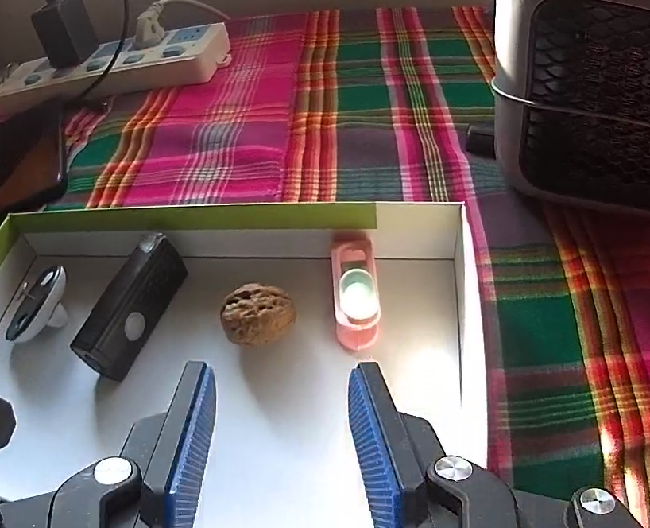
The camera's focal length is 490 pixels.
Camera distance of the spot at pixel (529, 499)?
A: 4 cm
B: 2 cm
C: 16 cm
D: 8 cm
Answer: D
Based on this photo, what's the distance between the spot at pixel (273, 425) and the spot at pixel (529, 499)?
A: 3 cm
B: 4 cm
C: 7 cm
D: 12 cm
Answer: D
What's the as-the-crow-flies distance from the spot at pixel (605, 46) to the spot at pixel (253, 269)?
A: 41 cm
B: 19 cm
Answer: B
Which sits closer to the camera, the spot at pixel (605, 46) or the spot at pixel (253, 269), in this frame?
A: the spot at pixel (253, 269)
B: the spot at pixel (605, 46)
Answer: B
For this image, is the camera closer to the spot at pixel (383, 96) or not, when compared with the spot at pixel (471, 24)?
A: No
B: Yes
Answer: B
